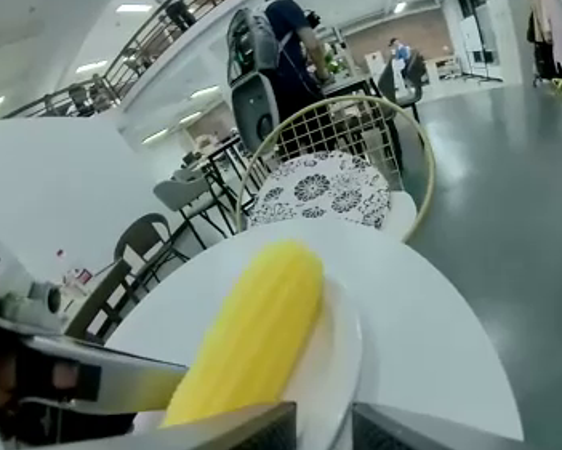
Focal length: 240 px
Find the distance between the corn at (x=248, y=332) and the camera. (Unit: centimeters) 12.0 cm
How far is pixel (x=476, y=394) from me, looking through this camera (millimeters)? 67 mm
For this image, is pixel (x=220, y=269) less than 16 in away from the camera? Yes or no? Yes
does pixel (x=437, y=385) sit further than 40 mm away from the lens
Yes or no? Yes
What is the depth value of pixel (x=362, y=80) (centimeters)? 149.6 cm
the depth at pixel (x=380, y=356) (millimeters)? 111 mm
